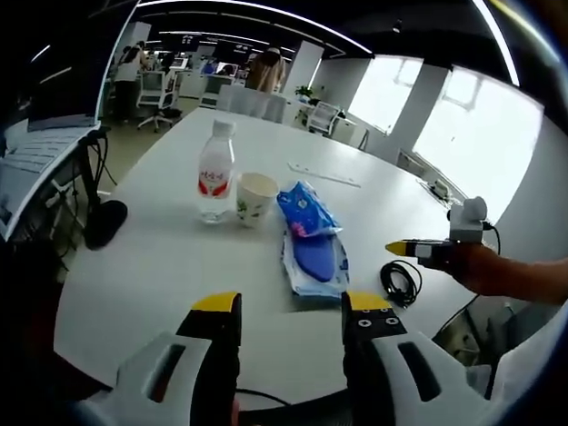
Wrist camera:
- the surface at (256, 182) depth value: 0.329 m
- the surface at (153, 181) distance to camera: 0.344 m
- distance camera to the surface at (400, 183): 0.984 m
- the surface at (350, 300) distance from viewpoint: 0.097 m
